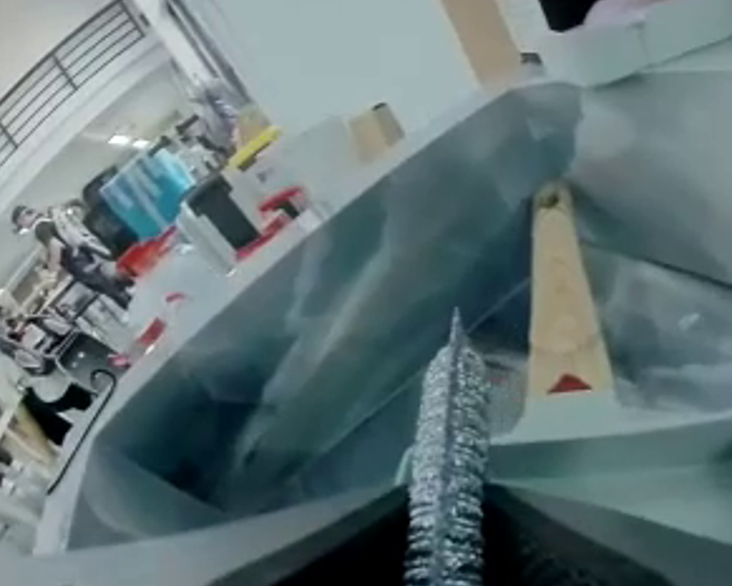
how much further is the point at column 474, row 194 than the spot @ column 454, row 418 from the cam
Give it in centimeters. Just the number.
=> 14.3
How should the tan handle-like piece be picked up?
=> Grip it gently around its narrow middle and lift it clear of the grey sides.
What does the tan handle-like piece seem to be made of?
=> It seems to be made of wood.
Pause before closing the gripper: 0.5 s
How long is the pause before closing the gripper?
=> 0.5 s
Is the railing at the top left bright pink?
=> No, it's dark.
